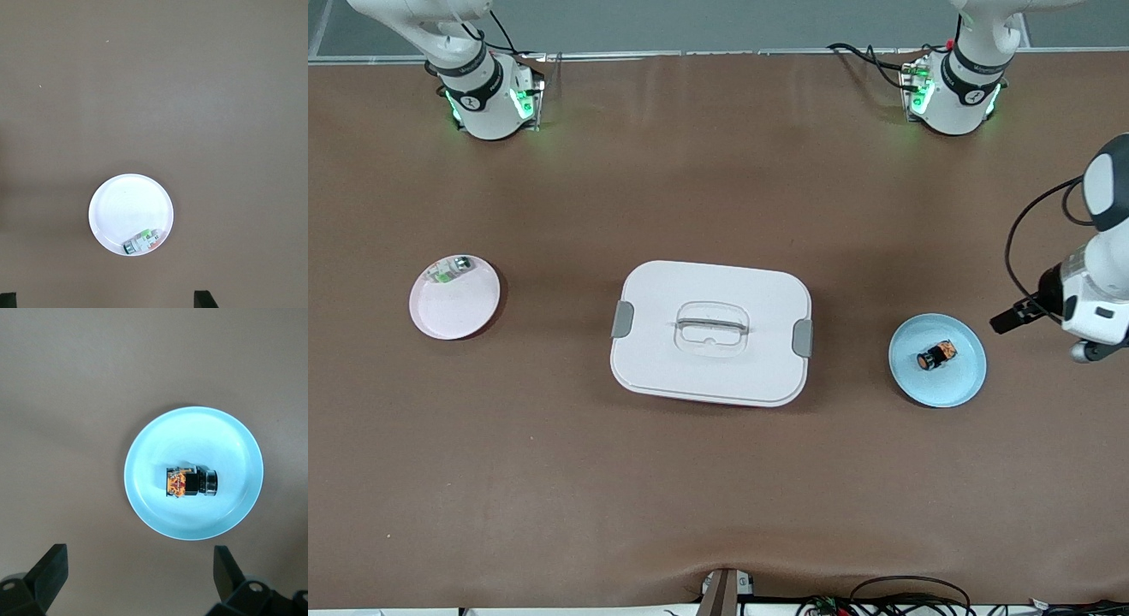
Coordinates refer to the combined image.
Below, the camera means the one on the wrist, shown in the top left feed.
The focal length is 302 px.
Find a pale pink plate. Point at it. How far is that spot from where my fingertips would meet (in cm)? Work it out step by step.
Where the fingertips would meet: pixel (105, 297), depth ≈ 16.4 cm
Pale pink plate: pixel (124, 207), depth ≈ 66.7 cm
Ahead = object depth − fingertip depth = 66.7 − 16.4 = 50.3 cm
Right of the fingertips ≈ 0.8 cm
Down from the fingertips ≈ -1.7 cm
Straight-line distance = √(ahead² + right² + down²) = √(50.3² + 0.8² + (-1.7)²) = 50.3 cm
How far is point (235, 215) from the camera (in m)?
0.669
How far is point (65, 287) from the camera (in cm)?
70.9
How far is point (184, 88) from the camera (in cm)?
62.5
